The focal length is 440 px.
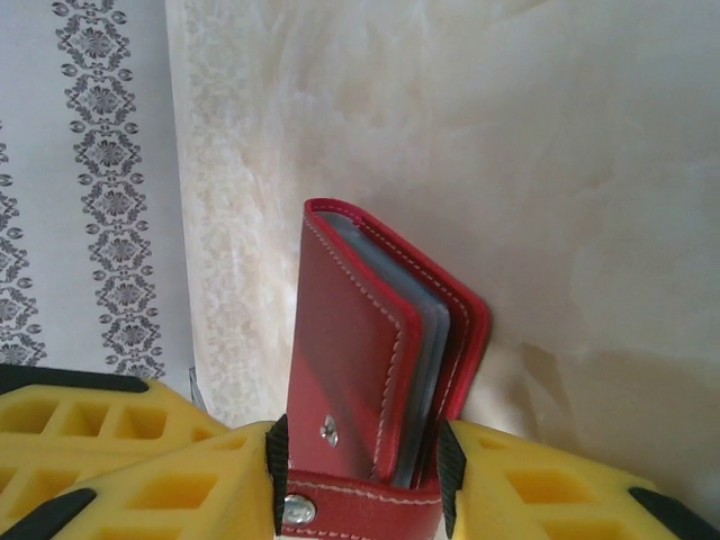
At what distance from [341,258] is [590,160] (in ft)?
0.203

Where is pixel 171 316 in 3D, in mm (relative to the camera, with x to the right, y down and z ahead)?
(-261, 58, 611)

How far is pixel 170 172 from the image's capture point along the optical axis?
0.561 metres

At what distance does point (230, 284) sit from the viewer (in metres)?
0.336

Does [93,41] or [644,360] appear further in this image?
[93,41]

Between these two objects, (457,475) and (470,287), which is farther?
(470,287)

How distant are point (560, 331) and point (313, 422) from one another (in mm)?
91

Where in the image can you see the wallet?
(349,338)

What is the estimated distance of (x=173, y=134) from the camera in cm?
55.2

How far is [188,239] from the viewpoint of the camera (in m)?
0.497

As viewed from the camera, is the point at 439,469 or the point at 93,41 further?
the point at 93,41

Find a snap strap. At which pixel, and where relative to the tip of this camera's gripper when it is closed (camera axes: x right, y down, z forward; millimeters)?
[299, 507], offset (-15, 20, 11)

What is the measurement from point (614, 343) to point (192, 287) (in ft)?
1.618

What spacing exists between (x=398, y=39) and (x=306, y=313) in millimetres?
85

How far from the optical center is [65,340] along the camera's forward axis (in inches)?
21.95

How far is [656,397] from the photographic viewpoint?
0.227 feet

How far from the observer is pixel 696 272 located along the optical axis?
0.204 feet

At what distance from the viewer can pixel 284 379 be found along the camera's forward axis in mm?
243

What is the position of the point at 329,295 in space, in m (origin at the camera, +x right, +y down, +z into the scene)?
(-0.009, 0.006, 0.125)
